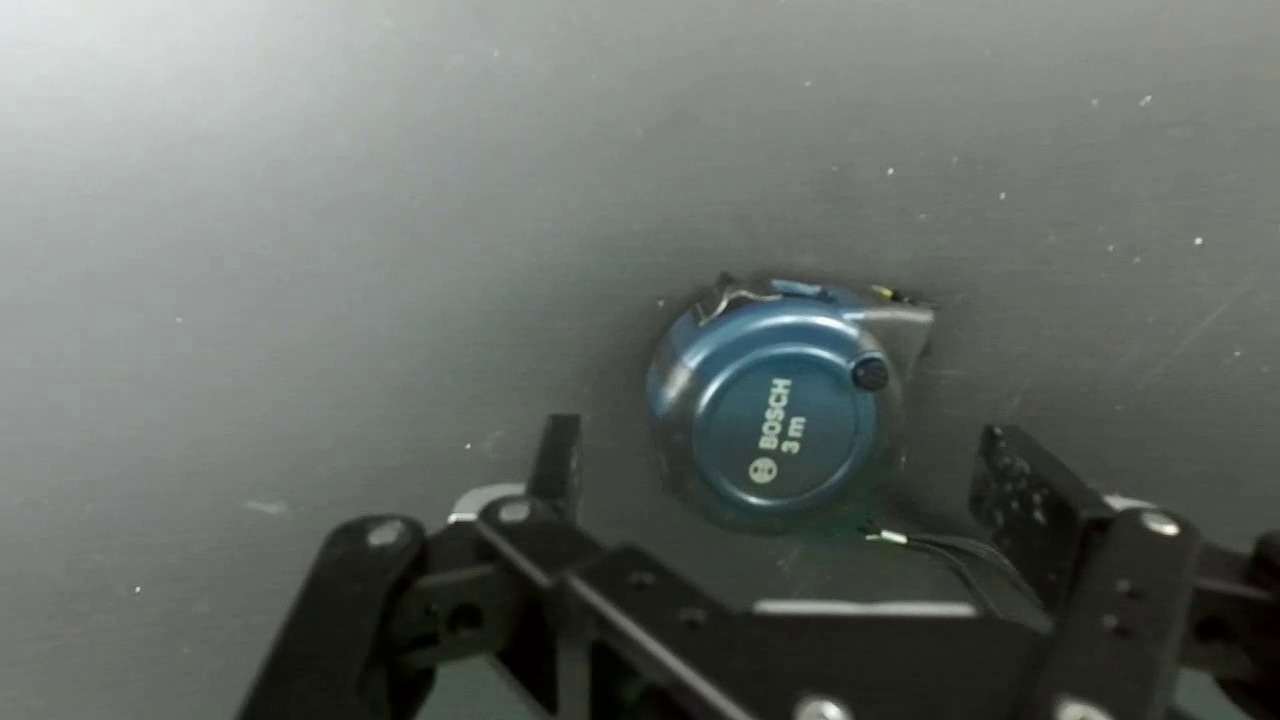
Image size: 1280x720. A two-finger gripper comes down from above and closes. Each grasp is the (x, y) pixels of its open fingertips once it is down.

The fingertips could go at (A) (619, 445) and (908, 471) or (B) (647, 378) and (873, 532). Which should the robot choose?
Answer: A

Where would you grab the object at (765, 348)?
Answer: [[633, 467], [949, 329]]

